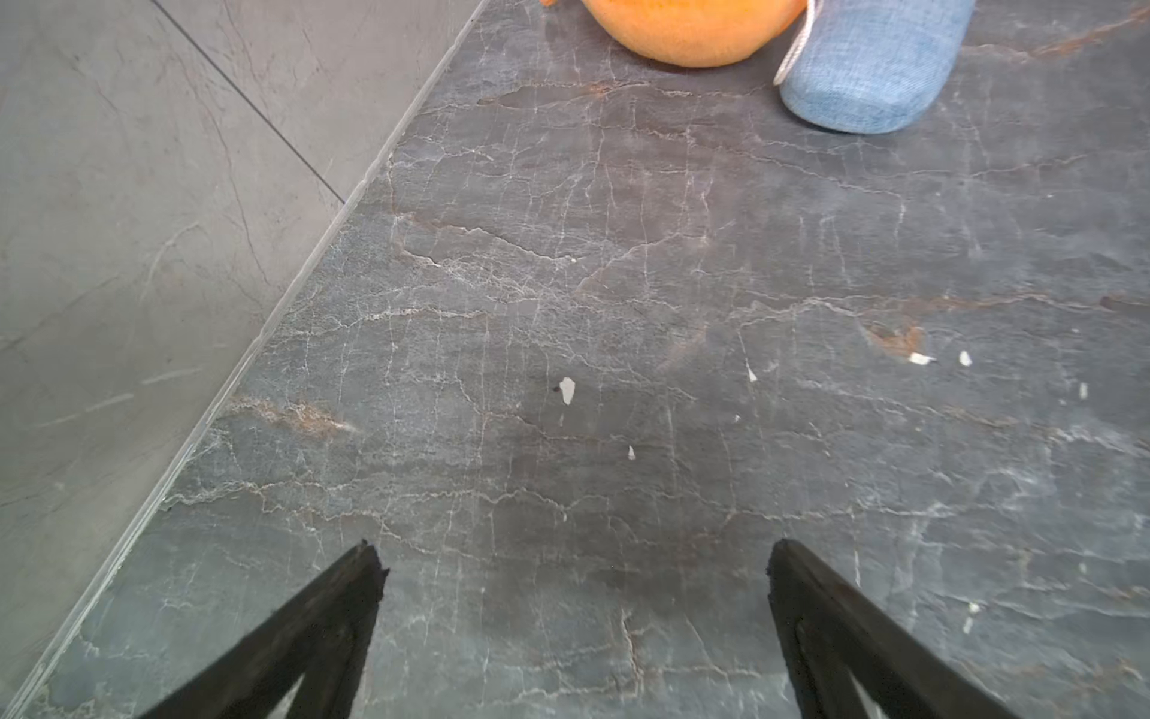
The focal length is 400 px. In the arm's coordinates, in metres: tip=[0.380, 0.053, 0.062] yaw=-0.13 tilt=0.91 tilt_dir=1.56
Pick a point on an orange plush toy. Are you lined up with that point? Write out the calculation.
Orange plush toy: at (689, 33)
Going straight down, the gripper lands at: (595, 563)
Gap right in the picture: about 0.050 m
Gap up in the picture: about 0.192 m
Picture right, in the arm's axes = (cos(yaw), sin(yaw)) = (cos(-0.13), sin(-0.13)) = (0.992, -0.130)
Picture up, in the arm's axes = (-sin(yaw), cos(yaw)) = (0.130, 0.992)
Move = gap right * picture right + gap up * picture up = 0.050 * (0.992, -0.130) + 0.192 * (0.130, 0.992) = (0.075, 0.184) m
Goal = tip + move = (0.380, 0.053) + (0.075, 0.184) = (0.455, 0.237) m
Distance to move = sqrt(0.075^2 + 0.184^2) = 0.199 m
Lined up (within 0.02 m)? 0.199 >= 0.02, so no
